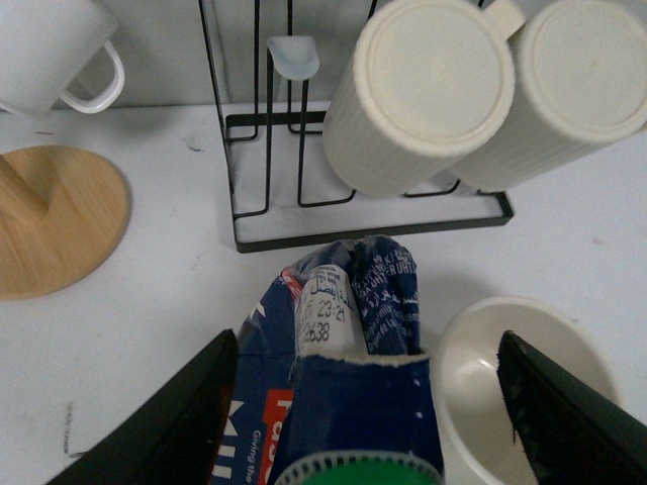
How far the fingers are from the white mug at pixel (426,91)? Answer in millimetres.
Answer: I estimate 120 millimetres.
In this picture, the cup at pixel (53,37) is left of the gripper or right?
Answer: The cup at pixel (53,37)? left.
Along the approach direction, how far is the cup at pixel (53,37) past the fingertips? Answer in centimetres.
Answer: That'd be 13.6 centimetres.
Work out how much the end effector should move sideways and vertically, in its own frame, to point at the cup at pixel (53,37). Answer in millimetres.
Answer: Shift 136 millimetres left and 61 millimetres up.
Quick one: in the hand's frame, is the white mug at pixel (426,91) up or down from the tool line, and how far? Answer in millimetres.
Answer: You'd move 41 millimetres up.
